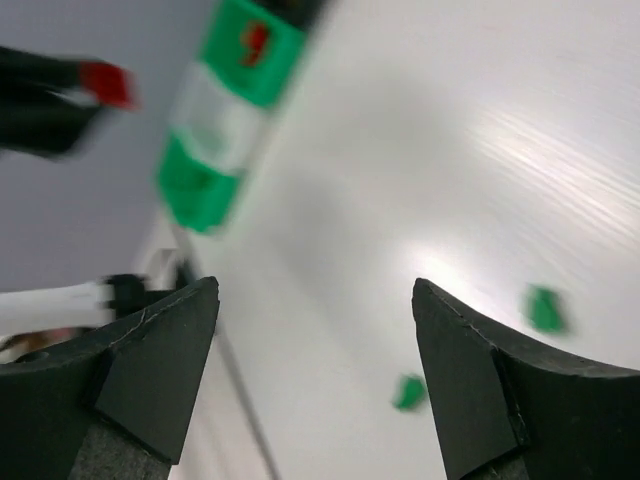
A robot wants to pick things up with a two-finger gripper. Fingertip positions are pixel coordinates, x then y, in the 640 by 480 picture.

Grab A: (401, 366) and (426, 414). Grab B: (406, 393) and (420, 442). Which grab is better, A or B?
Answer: A

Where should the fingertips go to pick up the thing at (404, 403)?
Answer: [[394, 385], [432, 401]]

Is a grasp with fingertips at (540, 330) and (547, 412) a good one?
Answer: No

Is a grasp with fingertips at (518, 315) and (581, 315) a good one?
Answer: Yes

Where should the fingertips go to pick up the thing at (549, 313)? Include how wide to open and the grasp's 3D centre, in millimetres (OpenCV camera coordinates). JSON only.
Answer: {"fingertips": [[521, 308], [576, 308]], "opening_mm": 38, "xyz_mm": [163, 52, 288]}

